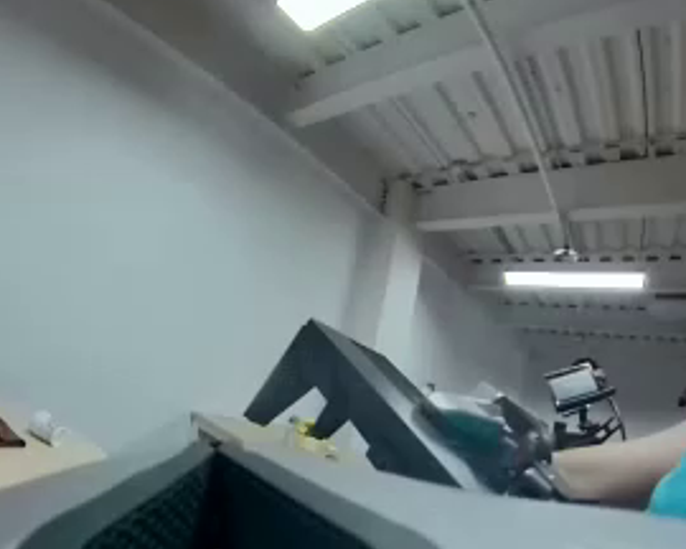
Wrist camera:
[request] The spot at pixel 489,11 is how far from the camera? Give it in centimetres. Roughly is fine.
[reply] The camera is 162 centimetres from the spot at pixel 489,11.
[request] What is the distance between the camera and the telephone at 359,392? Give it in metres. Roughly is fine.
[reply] The telephone at 359,392 sits about 0.28 metres away.
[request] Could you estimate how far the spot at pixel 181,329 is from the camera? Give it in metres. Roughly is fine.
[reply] That's 1.90 metres.
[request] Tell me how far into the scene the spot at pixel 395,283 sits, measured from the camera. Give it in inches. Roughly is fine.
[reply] 128 inches from the camera.
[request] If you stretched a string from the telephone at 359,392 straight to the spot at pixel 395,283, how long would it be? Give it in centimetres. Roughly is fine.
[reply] Roughly 301 centimetres in a straight line.
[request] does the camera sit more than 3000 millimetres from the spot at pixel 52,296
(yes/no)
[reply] No.
